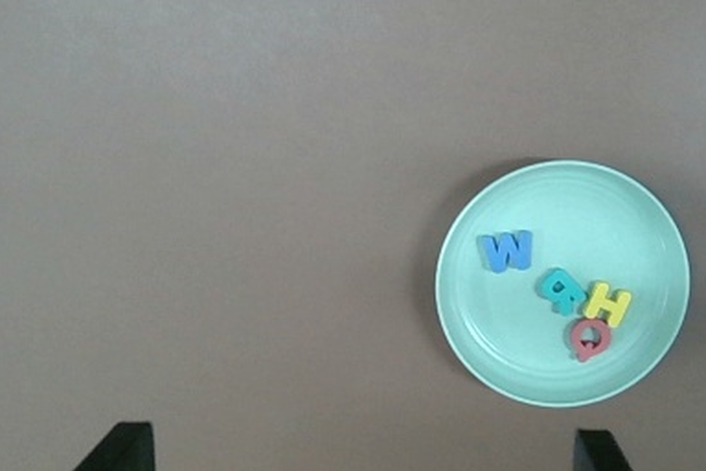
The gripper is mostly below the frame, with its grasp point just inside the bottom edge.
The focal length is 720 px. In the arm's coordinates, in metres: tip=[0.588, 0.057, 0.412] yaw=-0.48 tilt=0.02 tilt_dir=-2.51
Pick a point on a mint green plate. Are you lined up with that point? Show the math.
Mint green plate: pixel (594, 223)
Spot straight below the gripper: (403, 216)
Offset right in the picture ≈ 0.154 m
Offset up in the picture ≈ -0.009 m
Picture right, in the arm's axes = (cos(yaw), sin(yaw)) = (cos(-0.48), sin(-0.48)) = (0.887, -0.462)
Picture up, in the arm's axes = (-sin(yaw), cos(yaw)) = (0.462, 0.887)
Move = offset right * picture right + offset up * picture up = 0.154 * (0.887, -0.462) + (-0.009) * (0.462, 0.887) = (0.132, -0.079) m
Target = tip + move = (0.588, 0.057) + (0.132, -0.079) = (0.720, -0.022) m
Length of the move = sqrt(0.132^2 + (-0.079)^2) = 0.154 m
Lined up (within 0.02 m)? 0.154 >= 0.02, so no
